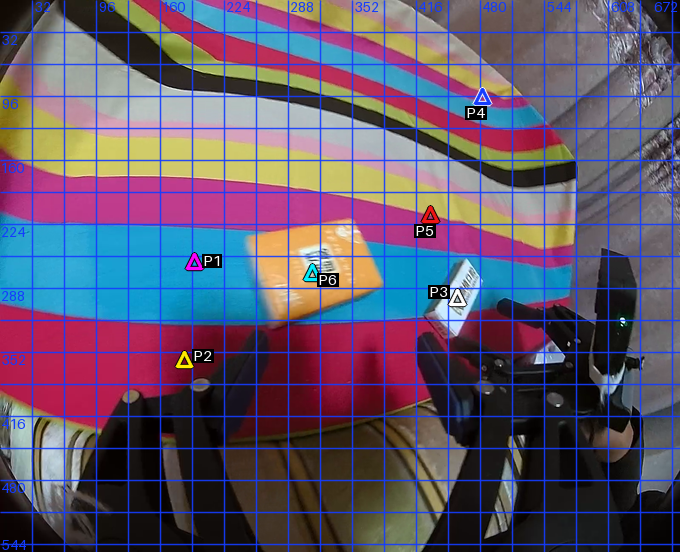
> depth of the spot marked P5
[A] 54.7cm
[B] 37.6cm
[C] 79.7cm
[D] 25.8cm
[D] 25.8cm
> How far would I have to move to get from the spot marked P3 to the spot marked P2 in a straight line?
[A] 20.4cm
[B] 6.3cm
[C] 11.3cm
[A] 20.4cm
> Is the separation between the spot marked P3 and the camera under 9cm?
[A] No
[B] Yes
[A] No
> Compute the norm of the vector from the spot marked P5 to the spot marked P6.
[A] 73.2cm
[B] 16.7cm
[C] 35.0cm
[B] 16.7cm
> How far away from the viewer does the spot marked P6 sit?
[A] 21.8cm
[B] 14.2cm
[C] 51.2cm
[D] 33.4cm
[B] 14.2cm
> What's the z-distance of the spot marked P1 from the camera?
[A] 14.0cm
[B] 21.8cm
[A] 14.0cm
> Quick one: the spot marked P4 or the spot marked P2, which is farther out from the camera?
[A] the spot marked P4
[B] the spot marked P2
[A] the spot marked P4
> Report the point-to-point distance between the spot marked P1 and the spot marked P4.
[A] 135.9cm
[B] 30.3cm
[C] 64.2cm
[C] 64.2cm
